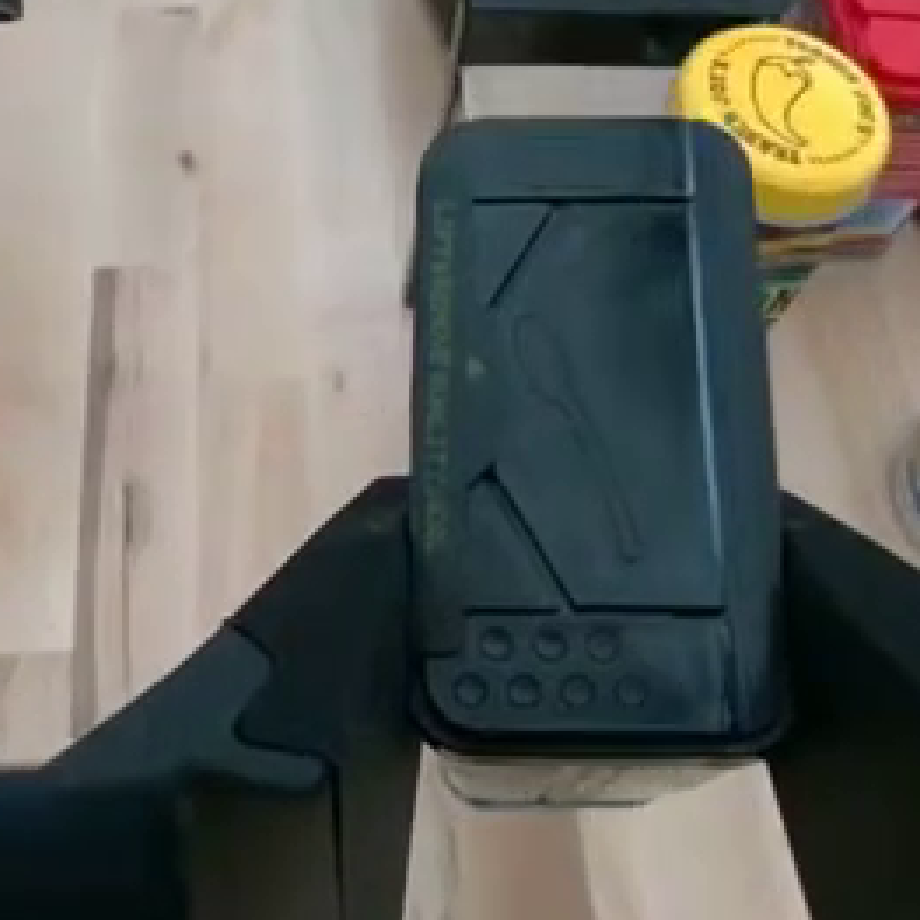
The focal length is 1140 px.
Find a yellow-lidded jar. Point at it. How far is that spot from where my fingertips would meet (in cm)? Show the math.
Where the fingertips would meet: pixel (587, 533), depth ≈ 10.9 cm
Yellow-lidded jar: pixel (771, 85), depth ≈ 24.6 cm
Ahead = object depth - fingertip depth = 24.6 - 10.9 = 13.7 cm
Right of the fingertips ≈ 5.3 cm
Down from the fingertips ≈ -7.4 cm
Distance = √(ahead² + right² + down²) = √(13.7² + 5.3² + (-7.4)²) = 16.4 cm
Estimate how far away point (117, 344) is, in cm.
47.0
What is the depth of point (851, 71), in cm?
25.2
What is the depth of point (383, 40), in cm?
57.8
